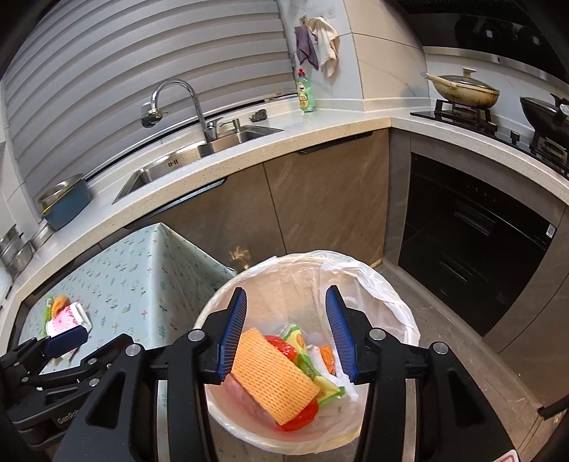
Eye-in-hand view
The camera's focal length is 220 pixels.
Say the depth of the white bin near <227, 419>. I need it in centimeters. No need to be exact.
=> 15 cm.
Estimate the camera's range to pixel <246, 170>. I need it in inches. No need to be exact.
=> 21 in.
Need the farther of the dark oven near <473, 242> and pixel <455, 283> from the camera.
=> Pixel <455, 283>.
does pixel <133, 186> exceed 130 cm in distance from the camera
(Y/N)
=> N.
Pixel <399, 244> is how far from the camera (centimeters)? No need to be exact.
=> 95 cm.
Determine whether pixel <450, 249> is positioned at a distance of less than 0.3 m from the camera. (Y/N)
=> N.
